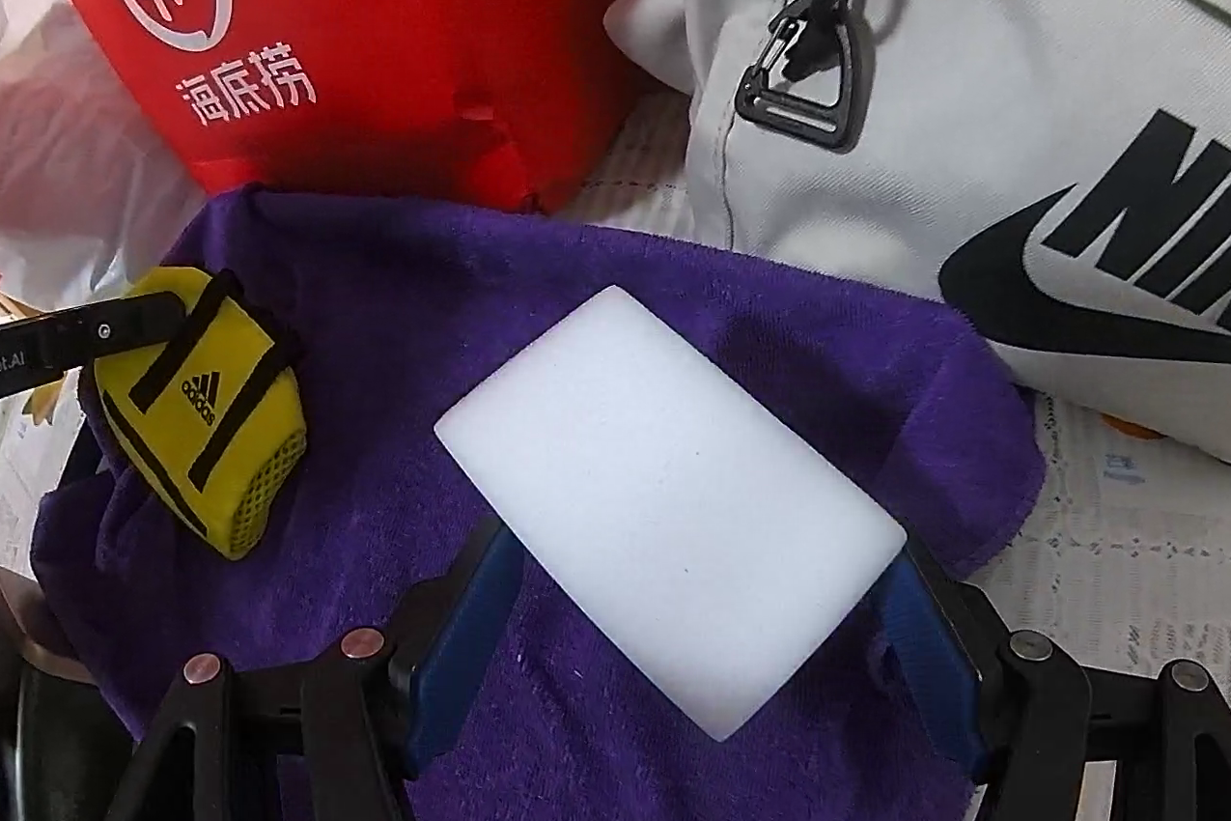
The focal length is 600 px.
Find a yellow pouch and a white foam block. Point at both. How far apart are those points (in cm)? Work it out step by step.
Yellow pouch: at (204, 412), depth ≈ 16.2 cm
White foam block: at (703, 534), depth ≈ 9.9 cm
Offset in the image plane ≈ 18.2 cm
Depth offset = 16.2 − 9.9 = 6.3 cm
Distance = √(offset in the image plane² + depth offset²) = √(18.2² + 6.3²) = 19.3 cm
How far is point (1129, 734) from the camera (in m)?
0.055
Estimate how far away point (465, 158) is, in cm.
17.7
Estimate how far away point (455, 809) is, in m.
0.118
